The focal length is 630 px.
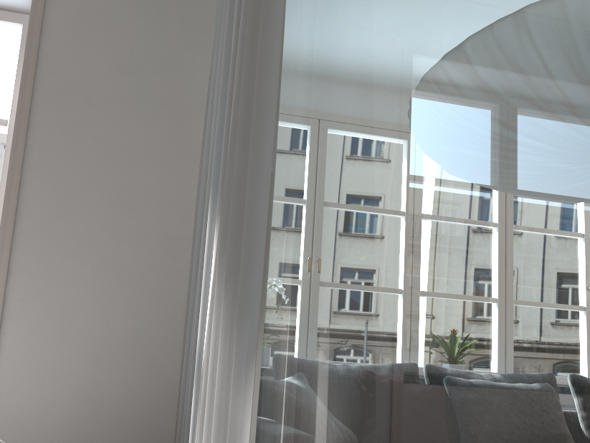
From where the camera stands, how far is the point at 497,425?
1.56ft

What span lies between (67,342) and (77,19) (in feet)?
4.97

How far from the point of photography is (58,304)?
9.06ft

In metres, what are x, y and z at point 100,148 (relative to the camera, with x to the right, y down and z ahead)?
(-0.90, -0.33, 2.96)

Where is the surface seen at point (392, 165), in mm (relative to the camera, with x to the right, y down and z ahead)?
(118, -67, 776)

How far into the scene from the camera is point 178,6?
321cm

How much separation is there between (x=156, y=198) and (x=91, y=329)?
2.17 feet

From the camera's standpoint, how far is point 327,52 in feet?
3.90

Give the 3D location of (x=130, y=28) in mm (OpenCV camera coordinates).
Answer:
(-792, -923, 3129)

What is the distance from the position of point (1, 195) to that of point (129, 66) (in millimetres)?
864

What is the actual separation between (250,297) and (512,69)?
73cm

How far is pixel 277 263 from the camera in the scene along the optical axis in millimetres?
1445

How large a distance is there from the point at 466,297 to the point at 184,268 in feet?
8.08

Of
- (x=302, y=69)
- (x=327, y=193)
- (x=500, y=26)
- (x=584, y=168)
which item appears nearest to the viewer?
(x=584, y=168)

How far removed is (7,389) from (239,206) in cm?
194

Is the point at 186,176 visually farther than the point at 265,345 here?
Yes

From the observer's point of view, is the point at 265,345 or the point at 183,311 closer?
the point at 265,345

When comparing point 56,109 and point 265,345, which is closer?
point 265,345

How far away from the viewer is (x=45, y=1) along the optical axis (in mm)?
3066

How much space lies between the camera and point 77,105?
2984mm

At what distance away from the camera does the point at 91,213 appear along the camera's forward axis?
9.46 ft

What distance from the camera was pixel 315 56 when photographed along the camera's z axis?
4.21 feet

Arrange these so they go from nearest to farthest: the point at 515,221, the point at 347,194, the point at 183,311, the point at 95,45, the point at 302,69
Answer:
the point at 515,221 → the point at 347,194 → the point at 302,69 → the point at 183,311 → the point at 95,45
